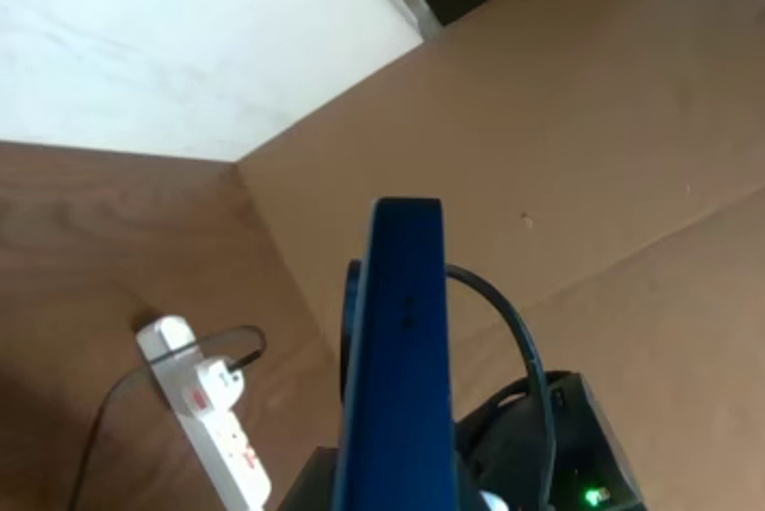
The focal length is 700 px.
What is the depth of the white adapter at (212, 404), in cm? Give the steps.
Actual size ~ 21.0 cm
Edges: (166, 317), (265, 501)
Size in pixels = sqrt((265 - 166)**2 + (501 - 317)**2) = 209 px
Distance from the camera = focal length * actual size / size in pixels = 700 * 21.0 / 209 = 70.3 cm
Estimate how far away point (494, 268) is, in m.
1.020
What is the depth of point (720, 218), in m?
0.923
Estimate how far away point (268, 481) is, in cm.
72.6
